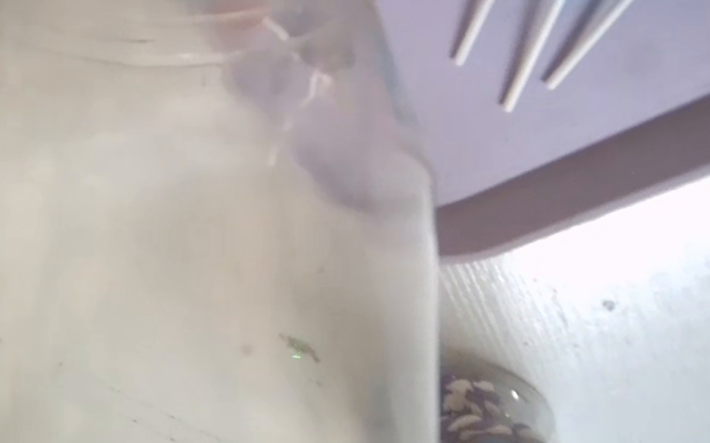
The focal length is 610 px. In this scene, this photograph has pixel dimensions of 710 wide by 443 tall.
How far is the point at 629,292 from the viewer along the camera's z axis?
0.667 ft

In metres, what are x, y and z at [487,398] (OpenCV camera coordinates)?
(0.035, 0.049, 0.208)

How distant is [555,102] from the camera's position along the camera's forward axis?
0.575ft

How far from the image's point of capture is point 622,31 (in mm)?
167

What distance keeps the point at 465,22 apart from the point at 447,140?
3.0cm

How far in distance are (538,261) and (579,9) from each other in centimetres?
6.7

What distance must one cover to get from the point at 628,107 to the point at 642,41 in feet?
0.050

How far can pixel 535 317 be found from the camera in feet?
0.685

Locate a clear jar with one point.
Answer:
(158, 260)

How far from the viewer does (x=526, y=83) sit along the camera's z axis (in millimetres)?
173

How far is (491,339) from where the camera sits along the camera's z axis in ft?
0.700

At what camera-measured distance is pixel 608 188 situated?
0.185 meters

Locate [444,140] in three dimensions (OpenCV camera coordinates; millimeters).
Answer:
(21, -21, 180)

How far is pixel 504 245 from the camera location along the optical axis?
0.195 metres
